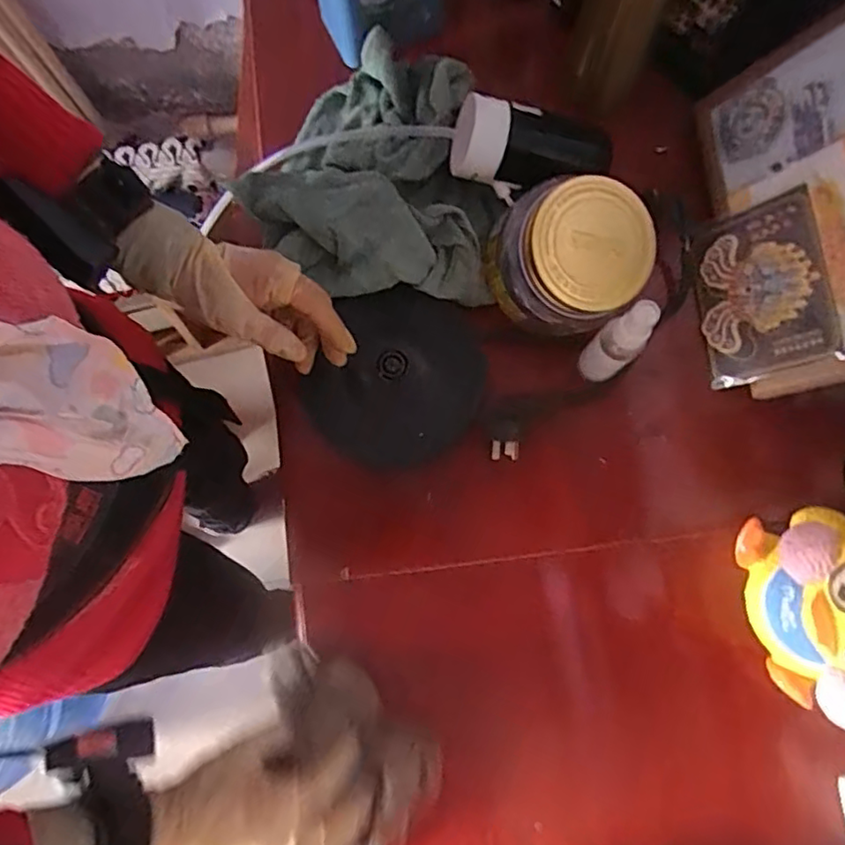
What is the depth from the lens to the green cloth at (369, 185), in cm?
51.9
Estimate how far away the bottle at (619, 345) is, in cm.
44.9
